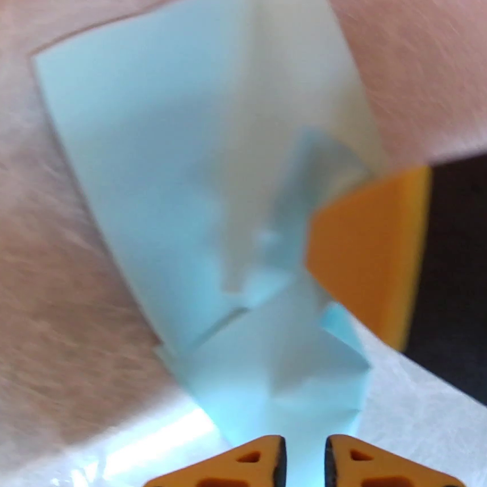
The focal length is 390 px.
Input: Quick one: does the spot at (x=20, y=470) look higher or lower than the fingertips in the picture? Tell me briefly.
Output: The spot at (x=20, y=470) is lower in the picture.
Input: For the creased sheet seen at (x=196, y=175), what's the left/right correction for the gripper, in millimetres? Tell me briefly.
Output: Just about 23 mm to the left.
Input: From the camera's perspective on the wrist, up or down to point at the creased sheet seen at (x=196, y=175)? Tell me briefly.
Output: It's up.
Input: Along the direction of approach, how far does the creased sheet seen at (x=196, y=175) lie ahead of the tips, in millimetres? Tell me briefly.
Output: Approximately 56 mm.
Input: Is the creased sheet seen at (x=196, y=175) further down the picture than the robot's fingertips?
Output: No.
